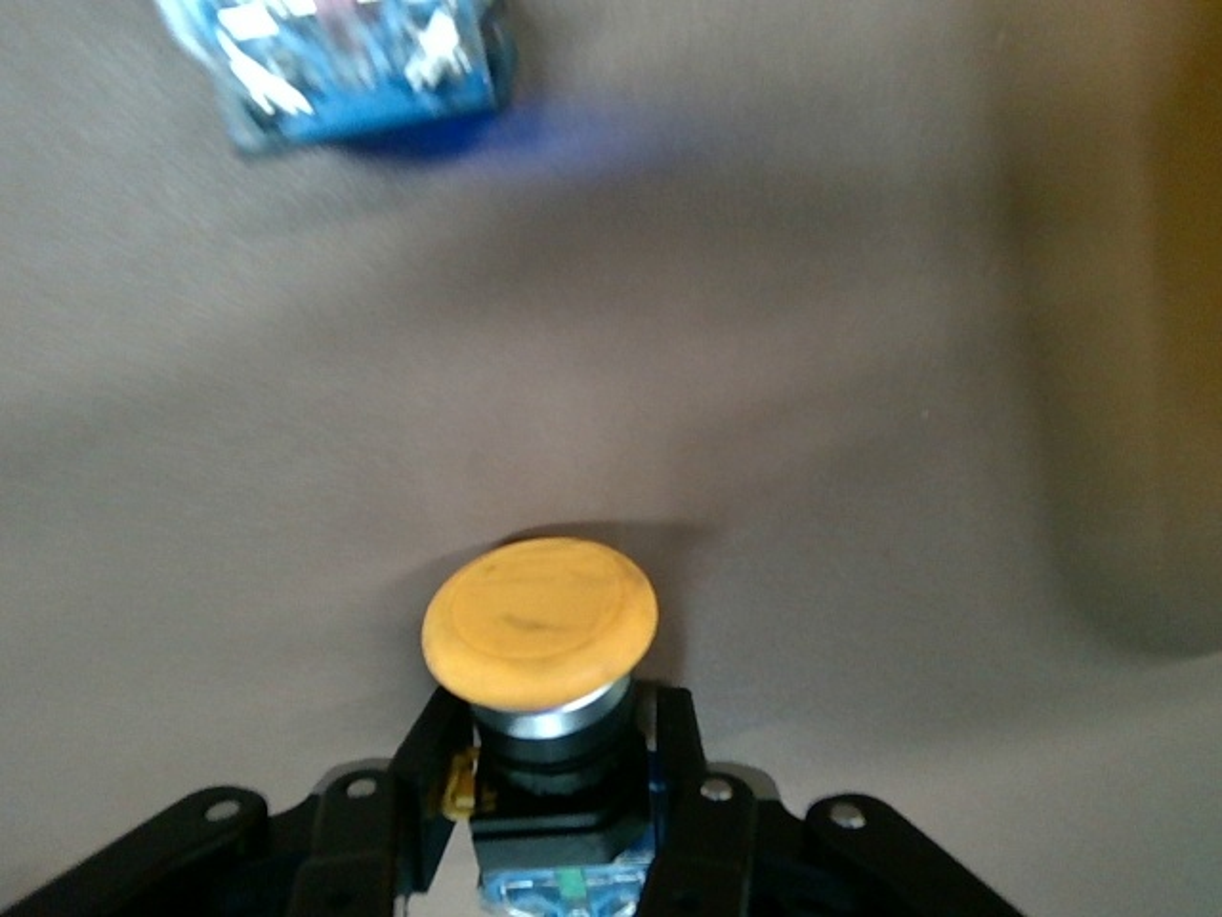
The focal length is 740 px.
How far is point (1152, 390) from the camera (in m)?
0.13
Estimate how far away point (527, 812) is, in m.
0.13
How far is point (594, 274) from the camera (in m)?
0.12
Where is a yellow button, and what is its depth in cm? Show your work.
Position in the image: (545, 619)
Opposite edges: (424, 624), (655, 624)
Size in pixels = 655 - 424 = 231 px
Physical size ≈ 4.1 cm
Depth = focal length * physical size / size in pixels = 740 * 4.1 / 231 = 13.1 cm
